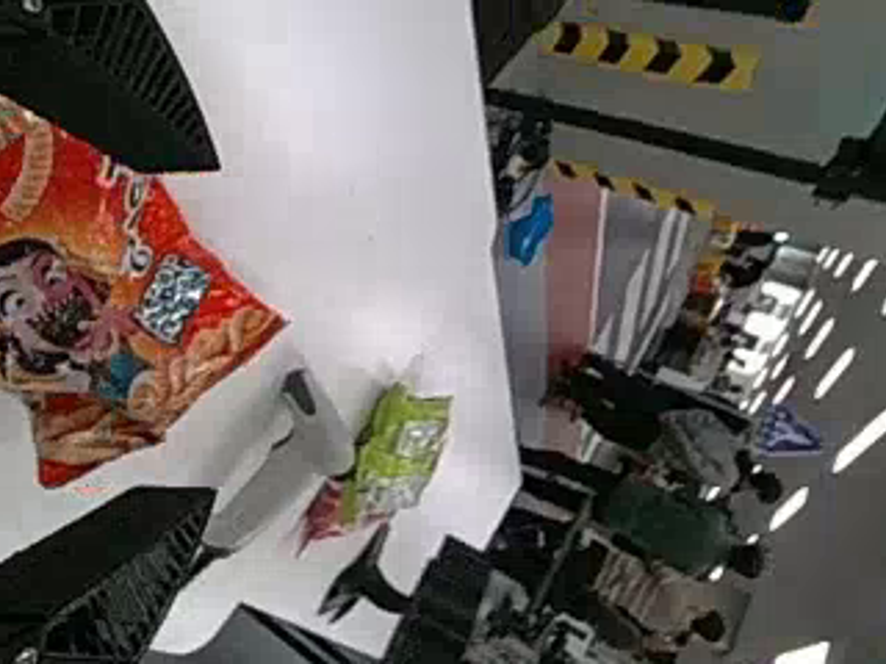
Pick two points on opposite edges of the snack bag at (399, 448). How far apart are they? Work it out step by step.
Physical size ≈ 18.4 cm
Edge pixels: (344, 533), (432, 399)
Apparent size = √((432 − 344)² + (533 − 399)²) = 160 px
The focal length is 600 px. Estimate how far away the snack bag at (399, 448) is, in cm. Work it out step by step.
Distance from the camera = focal length × physical size / apparent size = 600 × 18.4 / 160 = 69.0 cm
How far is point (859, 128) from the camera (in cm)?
197.7
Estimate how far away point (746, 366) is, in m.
10.879
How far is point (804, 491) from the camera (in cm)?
694.5
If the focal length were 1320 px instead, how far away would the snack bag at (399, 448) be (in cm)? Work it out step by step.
Distance from the camera = focal length × physical size / apparent size = 1320 × 18.4 / 160 = 151.8 cm
